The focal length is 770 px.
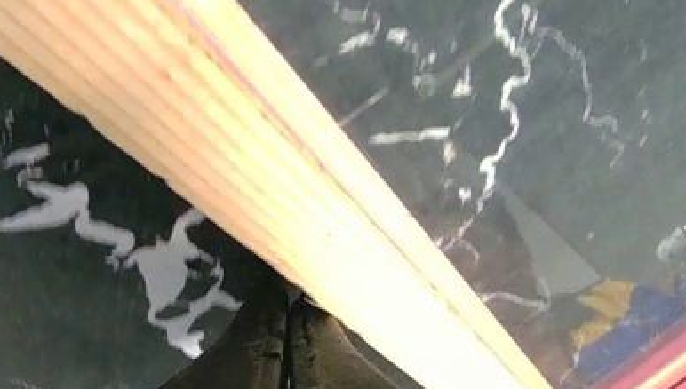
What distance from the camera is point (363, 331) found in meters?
0.137

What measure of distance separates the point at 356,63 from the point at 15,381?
0.080m

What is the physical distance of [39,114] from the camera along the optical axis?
98 millimetres

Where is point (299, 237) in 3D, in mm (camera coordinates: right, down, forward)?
(-7, 6, 113)

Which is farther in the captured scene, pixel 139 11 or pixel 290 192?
pixel 290 192

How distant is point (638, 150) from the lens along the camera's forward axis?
17.8 cm

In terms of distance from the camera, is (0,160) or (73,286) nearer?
(0,160)

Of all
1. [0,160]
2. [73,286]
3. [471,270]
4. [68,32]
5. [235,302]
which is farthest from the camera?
[471,270]

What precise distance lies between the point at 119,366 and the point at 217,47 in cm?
7.7

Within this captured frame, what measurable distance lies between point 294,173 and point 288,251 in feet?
0.049

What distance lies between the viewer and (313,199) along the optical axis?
0.358 ft

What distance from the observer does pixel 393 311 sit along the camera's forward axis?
0.139 meters

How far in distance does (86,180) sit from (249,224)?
2.5 cm

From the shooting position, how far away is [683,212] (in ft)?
0.696

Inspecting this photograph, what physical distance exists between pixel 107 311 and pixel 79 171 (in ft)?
0.106

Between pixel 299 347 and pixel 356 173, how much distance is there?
29 mm

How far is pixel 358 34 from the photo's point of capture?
0.380 feet

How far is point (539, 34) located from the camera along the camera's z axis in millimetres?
136

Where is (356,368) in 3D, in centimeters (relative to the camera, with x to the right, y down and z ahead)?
(0.2, 2.2, 9.7)

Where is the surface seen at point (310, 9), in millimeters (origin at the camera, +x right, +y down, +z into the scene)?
(-5, -26, 109)

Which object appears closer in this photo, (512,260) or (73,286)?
(73,286)

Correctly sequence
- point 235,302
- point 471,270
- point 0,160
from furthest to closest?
point 471,270
point 235,302
point 0,160

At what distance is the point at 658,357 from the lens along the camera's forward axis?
27.5cm
